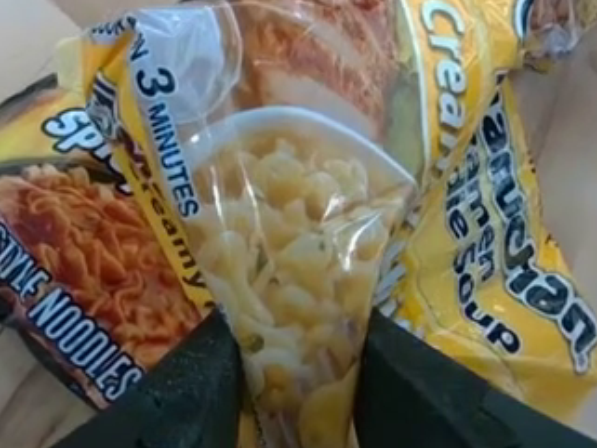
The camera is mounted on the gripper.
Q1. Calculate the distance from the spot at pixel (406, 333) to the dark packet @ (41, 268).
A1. ~0.071 m.

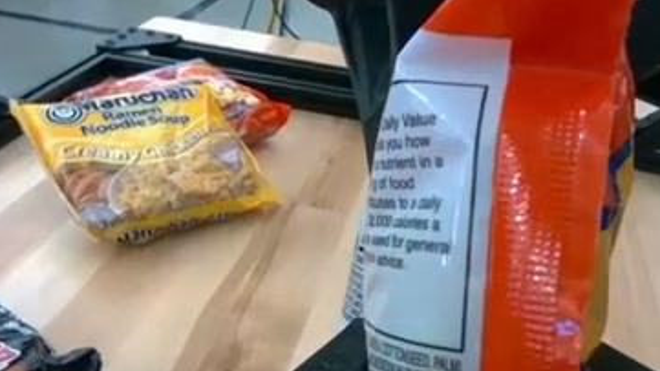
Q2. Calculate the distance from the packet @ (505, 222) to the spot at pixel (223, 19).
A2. ~3.353 m.

